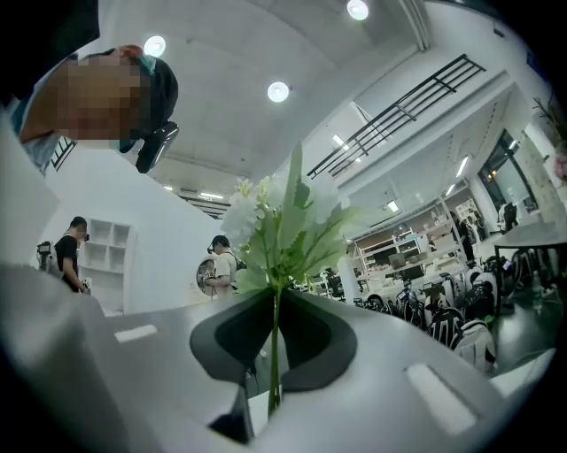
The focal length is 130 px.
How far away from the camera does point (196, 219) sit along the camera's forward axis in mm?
2088

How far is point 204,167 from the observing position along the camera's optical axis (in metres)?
5.210

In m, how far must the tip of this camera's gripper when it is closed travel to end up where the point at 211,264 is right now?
2.135

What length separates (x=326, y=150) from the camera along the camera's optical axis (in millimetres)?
5056

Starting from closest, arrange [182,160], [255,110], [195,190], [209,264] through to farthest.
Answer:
[209,264], [255,110], [182,160], [195,190]

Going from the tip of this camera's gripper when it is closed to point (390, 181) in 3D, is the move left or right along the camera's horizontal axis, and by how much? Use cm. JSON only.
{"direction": "right", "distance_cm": 234.4}

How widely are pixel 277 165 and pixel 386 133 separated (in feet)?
12.046

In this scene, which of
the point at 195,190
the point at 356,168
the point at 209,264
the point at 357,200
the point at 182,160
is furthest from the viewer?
the point at 195,190

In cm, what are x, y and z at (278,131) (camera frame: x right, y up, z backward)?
(-7.6, 340.9, -438.7)

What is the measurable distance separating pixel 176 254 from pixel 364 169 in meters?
3.480

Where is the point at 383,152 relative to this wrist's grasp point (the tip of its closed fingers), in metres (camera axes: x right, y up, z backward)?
(1.826, 1.309, -1.761)

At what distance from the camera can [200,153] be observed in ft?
15.269

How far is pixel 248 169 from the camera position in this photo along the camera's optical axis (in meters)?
5.820

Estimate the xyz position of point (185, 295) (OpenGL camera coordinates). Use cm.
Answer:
(-130.2, -98.8, -147.4)

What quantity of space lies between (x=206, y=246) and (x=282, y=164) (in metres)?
3.897

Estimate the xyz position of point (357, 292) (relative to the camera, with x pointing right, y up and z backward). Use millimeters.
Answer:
(1452, -1314, -2162)

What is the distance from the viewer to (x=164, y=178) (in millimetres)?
5103

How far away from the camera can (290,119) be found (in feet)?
12.824

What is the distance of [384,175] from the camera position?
2035 mm

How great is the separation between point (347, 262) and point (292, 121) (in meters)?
4.545

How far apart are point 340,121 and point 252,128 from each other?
3.154 m

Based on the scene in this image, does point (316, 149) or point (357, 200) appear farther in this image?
point (316, 149)

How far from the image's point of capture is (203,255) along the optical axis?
1927 millimetres

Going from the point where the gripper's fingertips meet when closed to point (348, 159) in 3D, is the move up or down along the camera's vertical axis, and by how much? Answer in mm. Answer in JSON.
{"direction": "up", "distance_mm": 1633}

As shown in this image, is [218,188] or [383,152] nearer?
[383,152]

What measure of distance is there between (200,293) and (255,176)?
5.401 m
